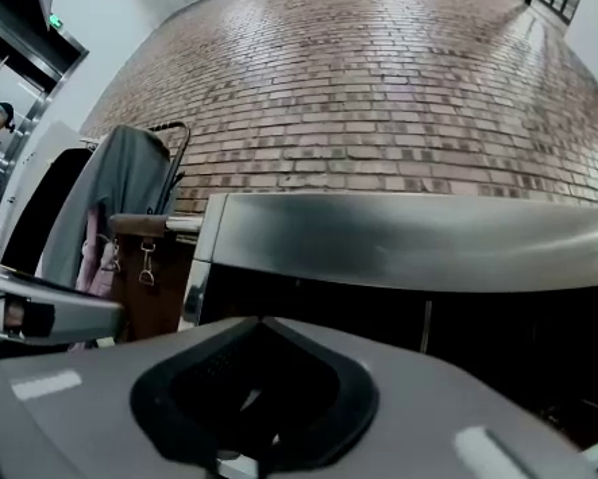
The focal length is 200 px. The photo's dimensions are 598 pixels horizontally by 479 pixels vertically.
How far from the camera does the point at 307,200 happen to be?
18.7 cm

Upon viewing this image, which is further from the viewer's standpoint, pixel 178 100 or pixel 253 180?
pixel 178 100

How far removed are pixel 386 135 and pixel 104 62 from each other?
364.7 centimetres

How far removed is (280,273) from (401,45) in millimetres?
1382

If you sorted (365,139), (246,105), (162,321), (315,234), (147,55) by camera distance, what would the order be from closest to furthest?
(315,234) < (162,321) < (365,139) < (246,105) < (147,55)

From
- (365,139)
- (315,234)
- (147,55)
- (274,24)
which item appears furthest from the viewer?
(147,55)

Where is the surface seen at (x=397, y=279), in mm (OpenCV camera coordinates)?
(77, 32, 155)

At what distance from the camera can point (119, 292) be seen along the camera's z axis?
0.269 meters

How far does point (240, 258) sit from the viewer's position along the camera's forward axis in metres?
0.192

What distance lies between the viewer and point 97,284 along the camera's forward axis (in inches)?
14.75

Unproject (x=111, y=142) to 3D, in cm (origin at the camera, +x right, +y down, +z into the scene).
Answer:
(-51.3, -26.1, 37.7)

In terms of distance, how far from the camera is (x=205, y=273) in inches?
7.76

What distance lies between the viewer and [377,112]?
728 millimetres

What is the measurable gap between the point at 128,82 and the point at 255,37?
158.6cm

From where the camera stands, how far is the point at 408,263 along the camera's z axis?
6.10 inches

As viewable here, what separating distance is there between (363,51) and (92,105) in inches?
125.58

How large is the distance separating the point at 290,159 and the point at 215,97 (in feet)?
2.251

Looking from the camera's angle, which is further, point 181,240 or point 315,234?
point 181,240

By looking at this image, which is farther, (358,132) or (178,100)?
(178,100)

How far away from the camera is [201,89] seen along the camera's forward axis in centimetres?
97.5

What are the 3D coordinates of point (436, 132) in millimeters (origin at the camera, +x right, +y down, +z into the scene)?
(547, -389, 666)

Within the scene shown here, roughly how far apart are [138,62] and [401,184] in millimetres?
3167

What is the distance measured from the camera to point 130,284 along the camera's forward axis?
0.861 feet
